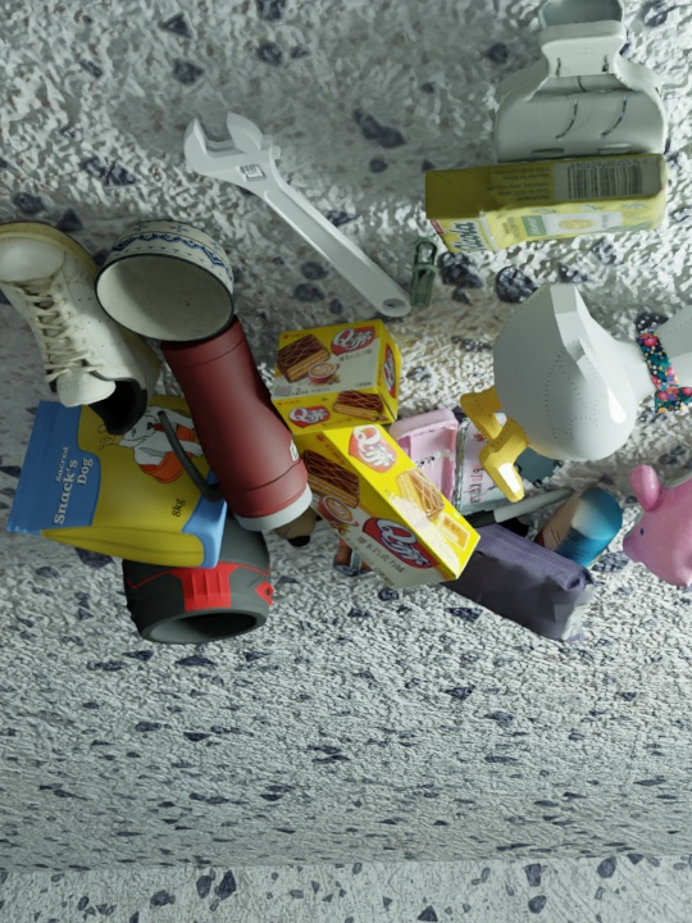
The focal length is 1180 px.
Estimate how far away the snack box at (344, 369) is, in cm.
111.0
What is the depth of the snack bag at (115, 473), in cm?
119.9
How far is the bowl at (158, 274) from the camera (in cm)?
100.5
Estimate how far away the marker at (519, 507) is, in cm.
135.8
